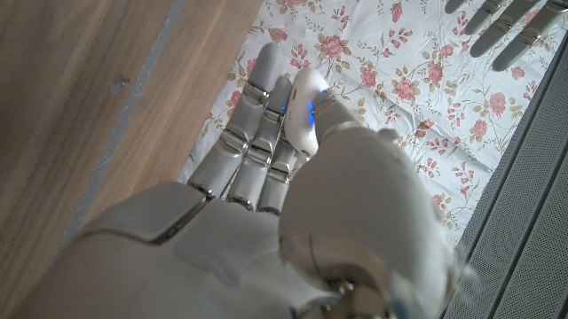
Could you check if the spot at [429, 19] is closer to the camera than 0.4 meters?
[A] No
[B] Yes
A

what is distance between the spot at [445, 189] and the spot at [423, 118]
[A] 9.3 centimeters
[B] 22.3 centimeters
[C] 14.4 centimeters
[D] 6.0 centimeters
B

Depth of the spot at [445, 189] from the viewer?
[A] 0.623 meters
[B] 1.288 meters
A

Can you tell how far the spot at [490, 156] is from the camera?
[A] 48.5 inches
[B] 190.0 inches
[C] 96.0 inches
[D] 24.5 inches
D

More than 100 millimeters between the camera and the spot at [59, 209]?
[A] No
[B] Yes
B

